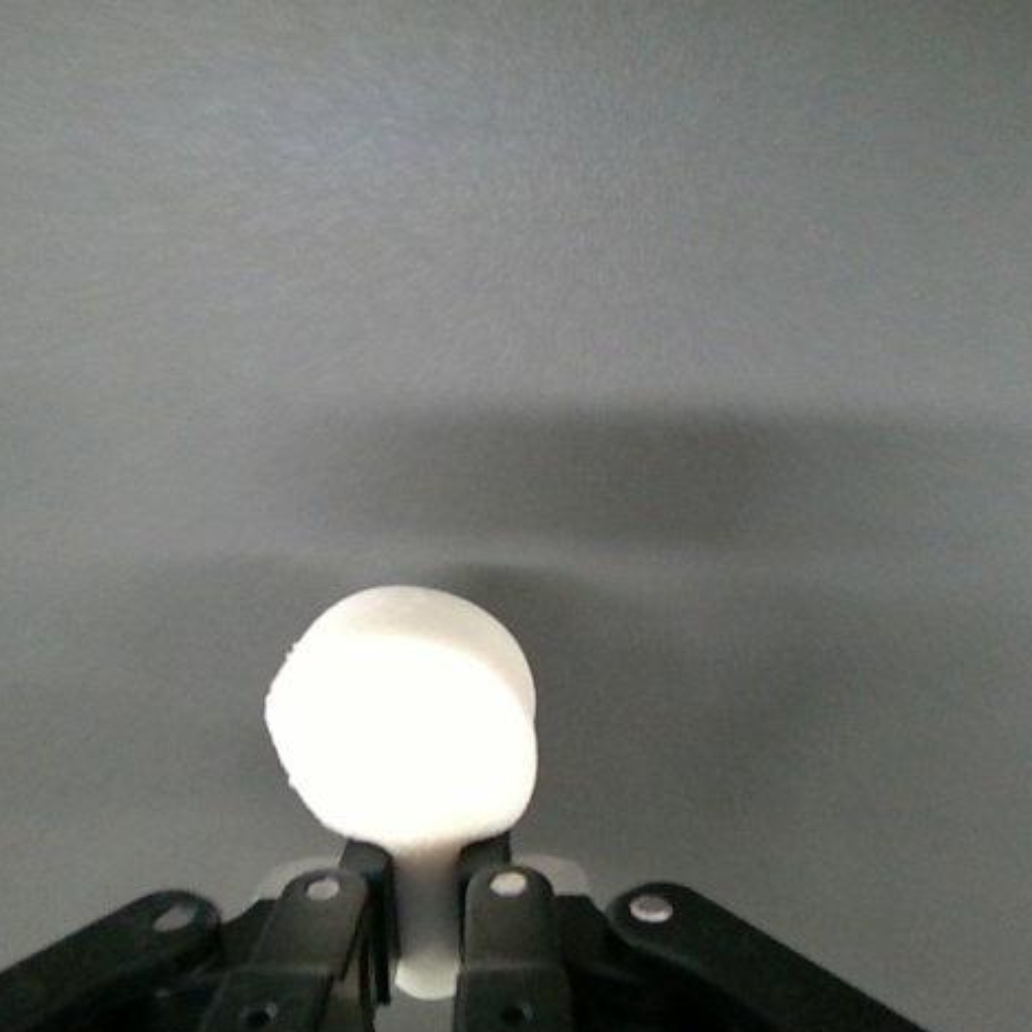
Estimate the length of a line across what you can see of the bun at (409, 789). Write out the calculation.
Real size ≈ 3.5 cm
Edge pixels: (334, 830), (532, 724)
Size in pixels = √((532 - 334)² + (830 - 724)²) = 225 px
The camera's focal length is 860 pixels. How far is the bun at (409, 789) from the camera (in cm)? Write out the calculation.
Distance = focal length · real size / size in pixels = 860 · 3.5 / 225 = 13.4 cm
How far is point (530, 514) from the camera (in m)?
0.198
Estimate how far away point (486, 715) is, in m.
0.133
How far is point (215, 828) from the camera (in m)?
0.219
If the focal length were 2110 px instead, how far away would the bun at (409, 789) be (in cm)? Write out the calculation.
Distance = focal length · real size / size in pixels = 2110 · 3.5 / 225 = 32.8 cm
